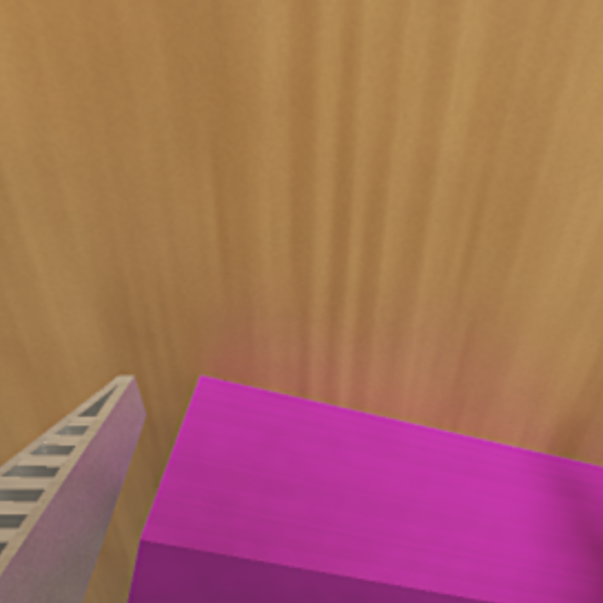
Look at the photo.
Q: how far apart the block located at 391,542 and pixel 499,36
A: I get 8.7 centimetres.
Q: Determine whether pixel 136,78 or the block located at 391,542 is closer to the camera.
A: Going with pixel 136,78.
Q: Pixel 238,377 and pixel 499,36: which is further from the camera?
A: Pixel 238,377, I'd say.
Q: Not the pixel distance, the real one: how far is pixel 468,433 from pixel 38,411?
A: Around 9.0 centimetres, point to point.
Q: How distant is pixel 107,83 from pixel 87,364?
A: Best guess: 6.3 centimetres.
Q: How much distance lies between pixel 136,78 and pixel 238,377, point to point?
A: Approximately 6.4 centimetres.
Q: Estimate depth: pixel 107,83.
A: Roughly 8.3 centimetres.
